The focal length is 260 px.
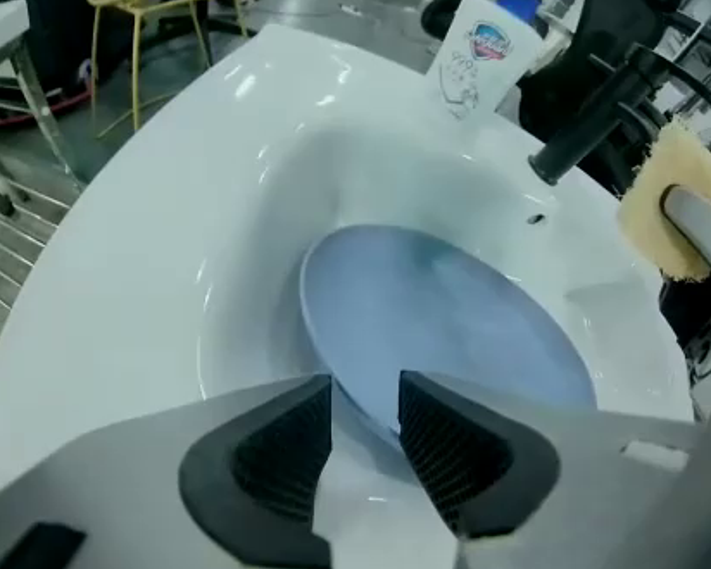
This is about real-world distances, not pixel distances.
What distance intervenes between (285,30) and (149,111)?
0.879 m

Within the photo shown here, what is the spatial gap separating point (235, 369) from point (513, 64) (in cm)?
27.2

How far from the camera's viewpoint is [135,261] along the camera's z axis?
0.337 feet

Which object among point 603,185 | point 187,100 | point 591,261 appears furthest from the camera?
point 603,185

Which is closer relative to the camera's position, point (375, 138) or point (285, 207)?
point (285, 207)

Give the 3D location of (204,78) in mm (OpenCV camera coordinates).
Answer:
(-119, -154, 147)

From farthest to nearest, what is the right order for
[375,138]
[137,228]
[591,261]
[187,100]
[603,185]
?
[603,185]
[591,261]
[375,138]
[187,100]
[137,228]

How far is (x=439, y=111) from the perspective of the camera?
0.195 meters

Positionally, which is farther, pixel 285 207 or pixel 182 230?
pixel 285 207

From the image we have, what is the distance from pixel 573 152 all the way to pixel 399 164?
195mm

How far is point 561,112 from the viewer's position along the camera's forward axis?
0.457 m

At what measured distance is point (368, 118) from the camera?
187 millimetres

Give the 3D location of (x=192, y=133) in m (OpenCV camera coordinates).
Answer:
(-0.104, -0.091, 0.131)

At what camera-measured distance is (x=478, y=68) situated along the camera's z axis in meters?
0.148

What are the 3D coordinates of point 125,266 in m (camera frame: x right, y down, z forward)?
(-0.107, -0.005, 0.100)

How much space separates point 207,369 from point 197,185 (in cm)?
9.5

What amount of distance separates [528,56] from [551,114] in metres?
0.580

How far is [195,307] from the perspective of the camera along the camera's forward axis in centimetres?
11.0

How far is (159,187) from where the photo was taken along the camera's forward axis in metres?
0.116

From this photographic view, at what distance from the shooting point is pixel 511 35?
119 mm

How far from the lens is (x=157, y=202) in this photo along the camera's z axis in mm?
113

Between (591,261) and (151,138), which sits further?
(591,261)

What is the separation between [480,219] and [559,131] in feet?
0.444
